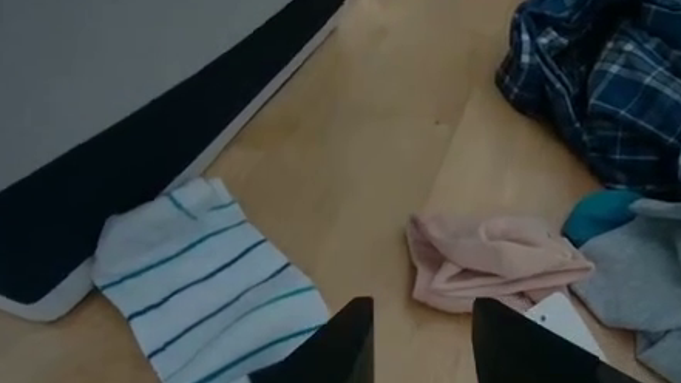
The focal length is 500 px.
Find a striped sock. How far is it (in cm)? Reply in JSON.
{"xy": [198, 294], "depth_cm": 24.1}
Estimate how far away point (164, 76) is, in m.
0.20
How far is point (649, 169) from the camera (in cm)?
33.4
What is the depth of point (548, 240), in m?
0.27
